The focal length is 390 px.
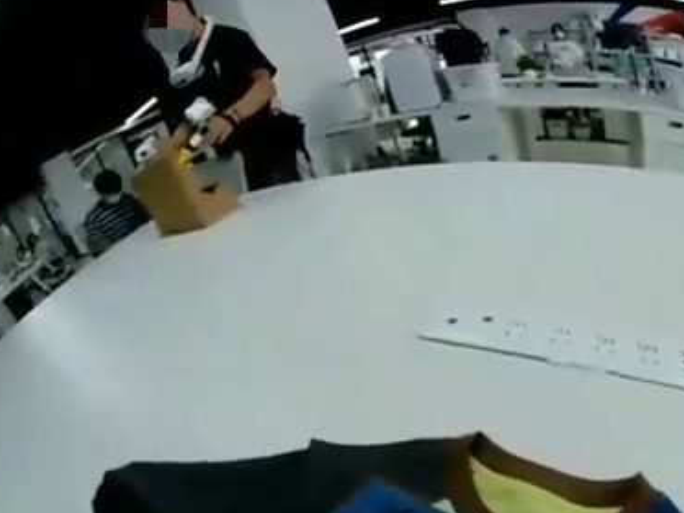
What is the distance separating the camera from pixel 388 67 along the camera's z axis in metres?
2.12

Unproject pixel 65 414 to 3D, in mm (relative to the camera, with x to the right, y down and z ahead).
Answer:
(-403, 204, 426)

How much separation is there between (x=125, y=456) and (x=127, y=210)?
2239 millimetres

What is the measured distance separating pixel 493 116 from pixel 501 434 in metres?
2.05

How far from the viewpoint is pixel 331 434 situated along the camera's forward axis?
281 mm

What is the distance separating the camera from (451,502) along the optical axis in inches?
7.71

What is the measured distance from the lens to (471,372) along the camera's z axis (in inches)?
11.82

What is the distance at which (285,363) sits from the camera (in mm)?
384

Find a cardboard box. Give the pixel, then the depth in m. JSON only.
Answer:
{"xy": [184, 193], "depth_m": 1.022}

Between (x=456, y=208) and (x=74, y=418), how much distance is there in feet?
2.19

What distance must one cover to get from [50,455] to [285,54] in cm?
267.1

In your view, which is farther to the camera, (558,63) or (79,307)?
(558,63)

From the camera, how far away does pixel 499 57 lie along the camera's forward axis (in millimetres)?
4591

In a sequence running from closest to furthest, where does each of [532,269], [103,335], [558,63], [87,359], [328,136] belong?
1. [532,269]
2. [87,359]
3. [103,335]
4. [328,136]
5. [558,63]

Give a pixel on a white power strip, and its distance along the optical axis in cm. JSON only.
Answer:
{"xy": [602, 344], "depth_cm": 27.9}

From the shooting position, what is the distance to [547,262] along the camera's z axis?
0.42 meters

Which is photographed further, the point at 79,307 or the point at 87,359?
the point at 79,307

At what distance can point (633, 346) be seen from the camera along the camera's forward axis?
0.868ft

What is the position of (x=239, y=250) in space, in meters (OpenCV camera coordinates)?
(-0.202, -0.015, 0.766)
